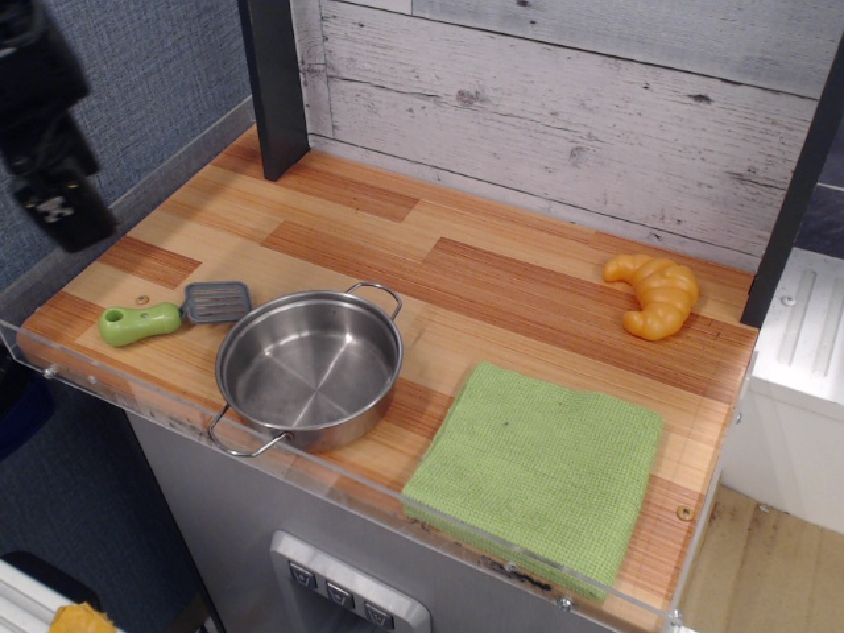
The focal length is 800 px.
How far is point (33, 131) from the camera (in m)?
0.341
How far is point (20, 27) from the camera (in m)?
0.322
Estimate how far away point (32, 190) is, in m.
0.344
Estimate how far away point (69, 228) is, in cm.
37.6
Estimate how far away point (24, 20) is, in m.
0.321
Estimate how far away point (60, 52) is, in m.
0.336
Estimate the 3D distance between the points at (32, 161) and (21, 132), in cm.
2.3
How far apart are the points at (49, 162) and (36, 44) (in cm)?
4.9
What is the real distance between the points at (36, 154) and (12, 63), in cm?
3.9
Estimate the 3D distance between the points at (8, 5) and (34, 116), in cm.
4.7
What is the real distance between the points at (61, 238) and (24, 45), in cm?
8.6
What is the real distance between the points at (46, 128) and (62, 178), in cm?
2.2
